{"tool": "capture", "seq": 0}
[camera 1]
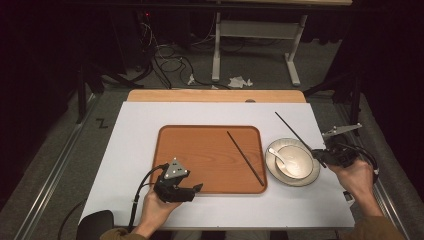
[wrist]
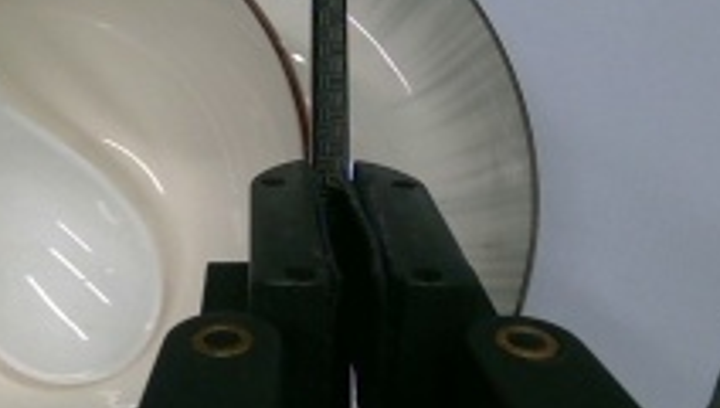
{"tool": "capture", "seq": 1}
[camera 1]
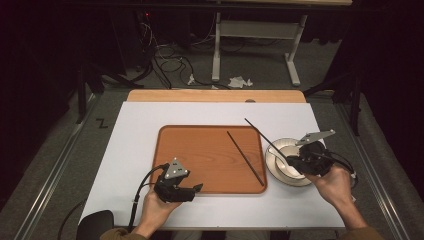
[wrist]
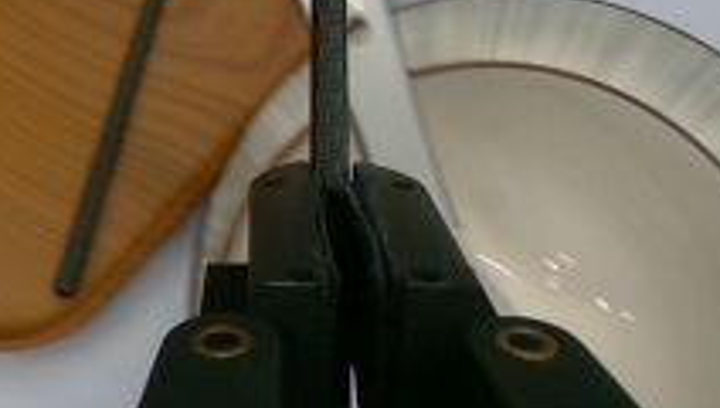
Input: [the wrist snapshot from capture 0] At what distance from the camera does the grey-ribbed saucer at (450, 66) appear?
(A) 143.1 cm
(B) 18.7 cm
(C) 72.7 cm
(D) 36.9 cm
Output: B
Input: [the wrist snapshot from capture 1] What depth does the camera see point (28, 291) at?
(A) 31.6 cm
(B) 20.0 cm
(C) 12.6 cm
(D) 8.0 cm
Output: B
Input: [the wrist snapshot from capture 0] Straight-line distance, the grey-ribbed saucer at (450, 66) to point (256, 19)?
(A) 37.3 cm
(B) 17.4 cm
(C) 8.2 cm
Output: C
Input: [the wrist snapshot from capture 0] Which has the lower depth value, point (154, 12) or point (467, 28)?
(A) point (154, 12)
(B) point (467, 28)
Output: A
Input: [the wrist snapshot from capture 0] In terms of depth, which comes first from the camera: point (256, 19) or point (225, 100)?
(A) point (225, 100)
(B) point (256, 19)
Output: B
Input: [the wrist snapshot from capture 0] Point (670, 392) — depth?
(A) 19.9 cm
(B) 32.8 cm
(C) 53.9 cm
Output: A
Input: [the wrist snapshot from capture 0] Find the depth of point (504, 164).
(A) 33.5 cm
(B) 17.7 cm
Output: B
